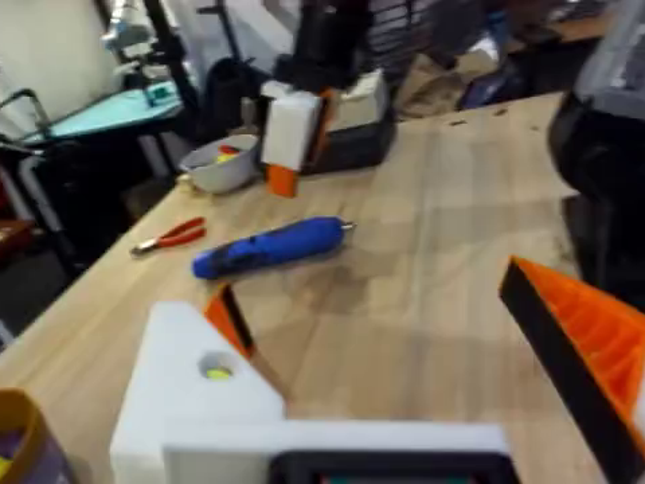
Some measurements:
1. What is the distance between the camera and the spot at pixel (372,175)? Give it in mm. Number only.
805
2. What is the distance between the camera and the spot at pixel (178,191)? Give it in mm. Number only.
1006
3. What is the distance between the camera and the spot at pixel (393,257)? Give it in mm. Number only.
585
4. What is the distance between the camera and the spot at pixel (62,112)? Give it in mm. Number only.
2728
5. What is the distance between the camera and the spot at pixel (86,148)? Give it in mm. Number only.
2223
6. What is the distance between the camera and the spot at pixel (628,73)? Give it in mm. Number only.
390
